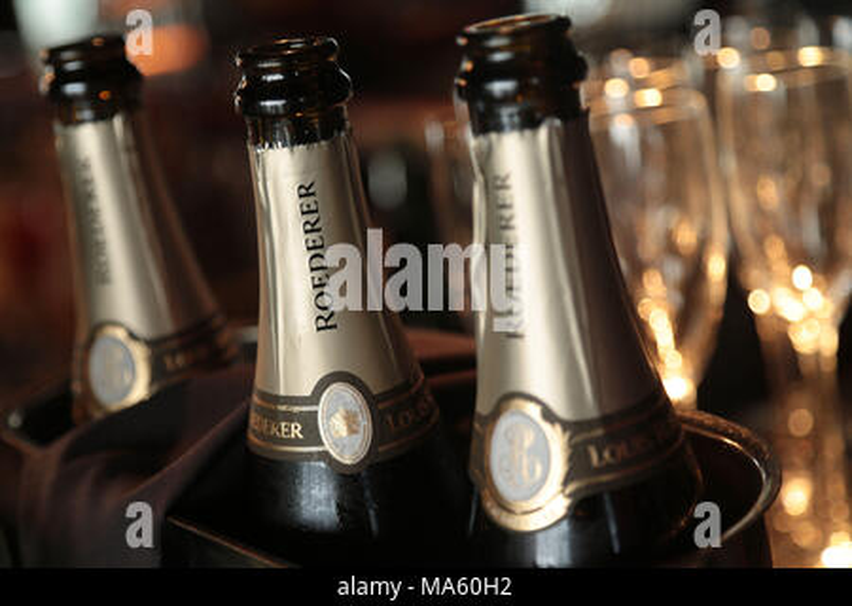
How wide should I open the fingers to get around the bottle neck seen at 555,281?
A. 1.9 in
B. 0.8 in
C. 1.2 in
C
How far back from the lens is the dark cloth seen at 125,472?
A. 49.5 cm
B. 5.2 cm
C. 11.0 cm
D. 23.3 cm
A
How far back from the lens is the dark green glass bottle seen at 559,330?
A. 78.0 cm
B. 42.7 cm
B
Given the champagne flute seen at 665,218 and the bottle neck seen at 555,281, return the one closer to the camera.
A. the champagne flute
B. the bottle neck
B
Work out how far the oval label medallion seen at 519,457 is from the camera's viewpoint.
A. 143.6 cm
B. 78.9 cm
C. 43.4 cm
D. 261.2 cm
C
